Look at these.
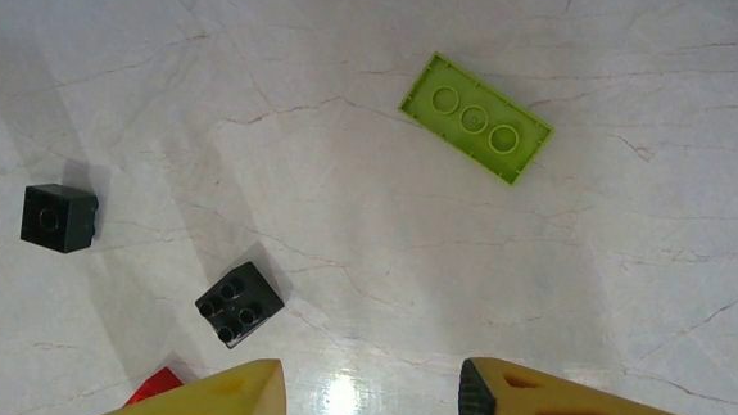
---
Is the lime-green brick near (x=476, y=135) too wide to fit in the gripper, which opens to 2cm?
Yes.

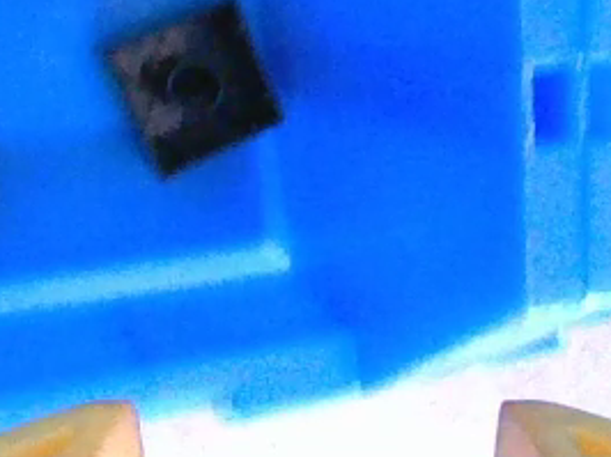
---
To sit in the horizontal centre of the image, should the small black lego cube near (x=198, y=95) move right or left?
Right.

